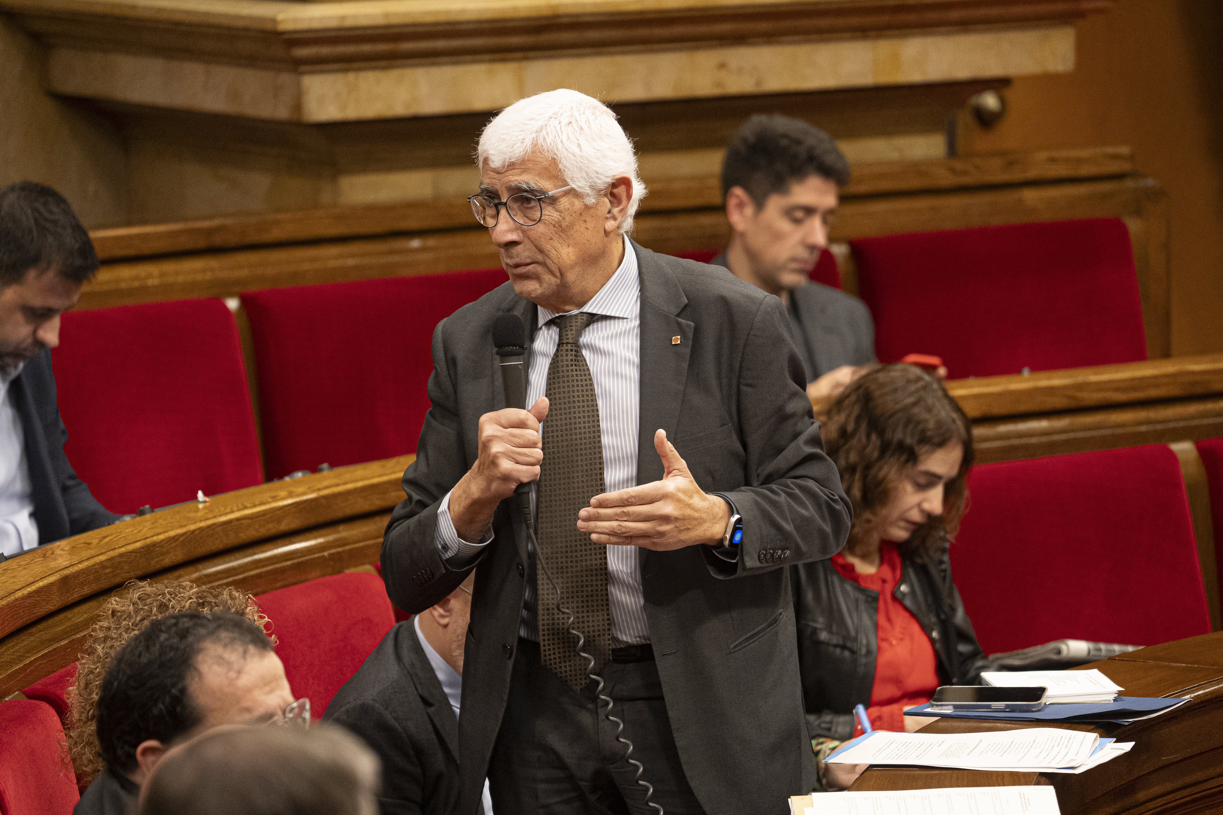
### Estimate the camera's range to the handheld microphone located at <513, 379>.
Roughly 2.36 m from the viewpoint.

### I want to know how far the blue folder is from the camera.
The camera is 2.61 m from the blue folder.

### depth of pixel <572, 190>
2.40 m from the camera.

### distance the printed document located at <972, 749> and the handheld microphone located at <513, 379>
roughly 0.81 m

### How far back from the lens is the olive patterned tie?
That's 2.45 m.

